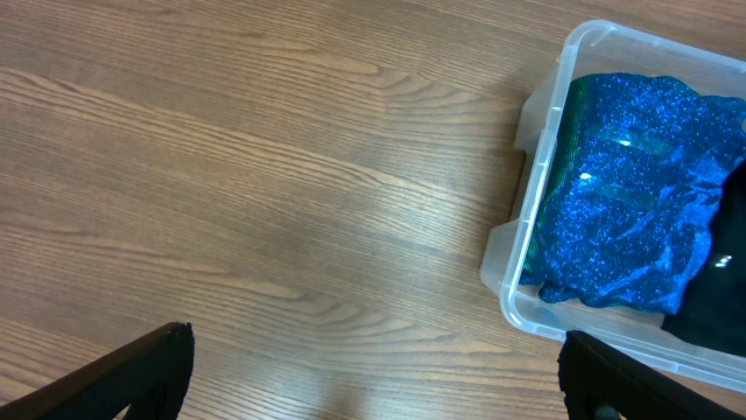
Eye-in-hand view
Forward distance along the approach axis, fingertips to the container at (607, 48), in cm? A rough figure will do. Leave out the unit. 30
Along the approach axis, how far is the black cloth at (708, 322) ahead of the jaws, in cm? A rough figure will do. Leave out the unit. 20
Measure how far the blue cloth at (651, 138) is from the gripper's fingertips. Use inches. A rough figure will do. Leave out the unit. 14
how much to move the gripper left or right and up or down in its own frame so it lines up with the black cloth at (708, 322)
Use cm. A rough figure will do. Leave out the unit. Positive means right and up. [31, -17]
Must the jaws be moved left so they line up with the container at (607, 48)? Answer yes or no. no
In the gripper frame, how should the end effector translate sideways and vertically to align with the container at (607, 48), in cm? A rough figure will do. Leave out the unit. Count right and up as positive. [21, 6]
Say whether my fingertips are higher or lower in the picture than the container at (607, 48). lower
